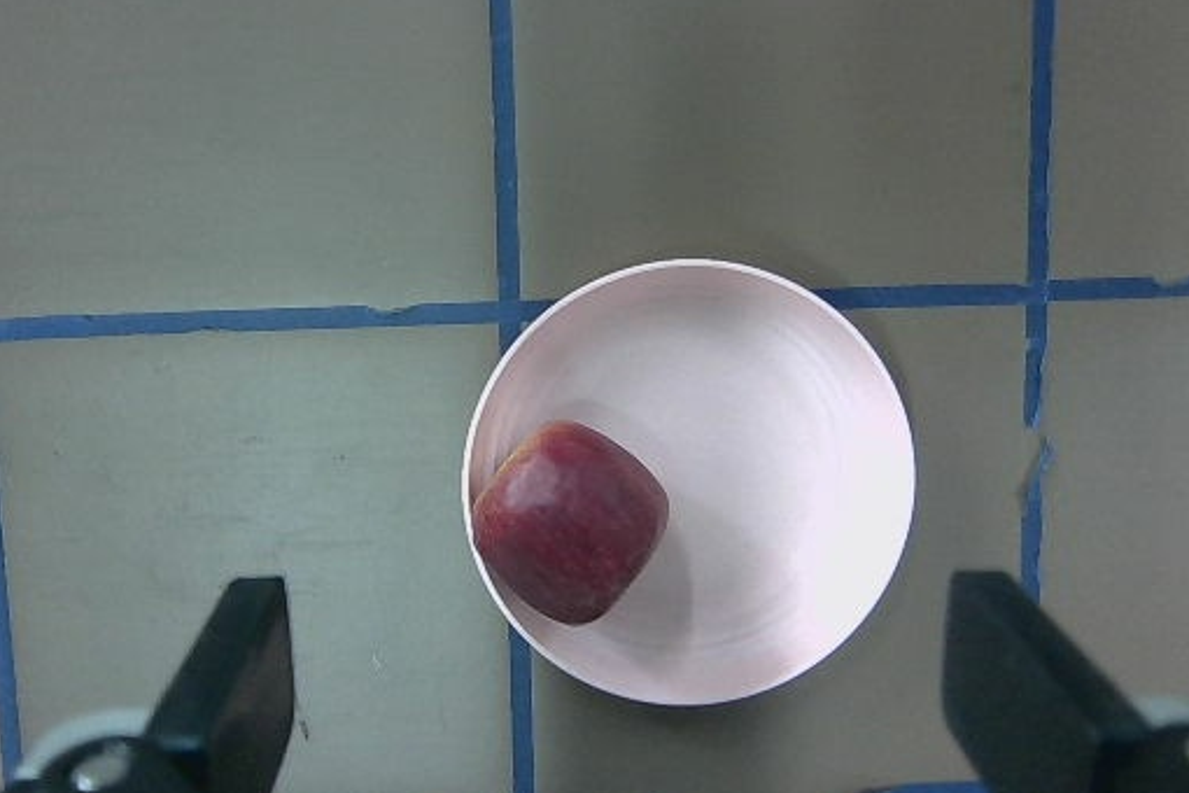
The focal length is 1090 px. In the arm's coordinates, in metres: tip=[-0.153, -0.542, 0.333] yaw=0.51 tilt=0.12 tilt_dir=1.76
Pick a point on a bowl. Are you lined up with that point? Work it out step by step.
Bowl: at (754, 399)
Where the gripper would land: (551, 361)
Gap right in the image ≈ 0.092 m
Gap up in the image ≈ -0.020 m
Image right, in the arm's axes = (cos(yaw), sin(yaw)) = (cos(0.51), sin(0.51)) = (0.873, 0.488)
Image up, in the arm's axes = (-sin(yaw), cos(yaw)) = (-0.488, 0.873)
Move = gap right × image right + gap up × image up = 0.092 × (0.873, 0.488) + (-0.020) × (-0.488, 0.873) = (0.090, 0.027) m
Target = tip + move = (-0.153, -0.542) + (0.090, 0.027) = (-0.063, -0.515) m
Distance to move = √(0.090² + 0.027²) = 0.094 m
Lined up (within 0.02 m)? 0.094 ≥ 0.02, so no
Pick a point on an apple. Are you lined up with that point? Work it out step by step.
Apple: at (572, 511)
Where the gripper would land: (551, 361)
Gap right in the image ≈ 0.006 m
Gap up in the image ≈ -0.051 m
Image right, in the arm's axes = (cos(yaw), sin(yaw)) = (cos(0.51), sin(0.51)) = (0.873, 0.488)
Image up, in the arm's axes = (-sin(yaw), cos(yaw)) = (-0.488, 0.873)
Move = gap right × image right + gap up × image up = 0.006 × (0.873, 0.488) + (-0.051) × (-0.488, 0.873) = (0.030, -0.042) m
Target = tip + move = (-0.153, -0.542) + (0.030, -0.042) = (-0.123, -0.584) m
Distance to move = √(0.030² + (-0.042)²) = 0.052 m
Lined up (within 0.02 m)? 0.052 ≥ 0.02, so no
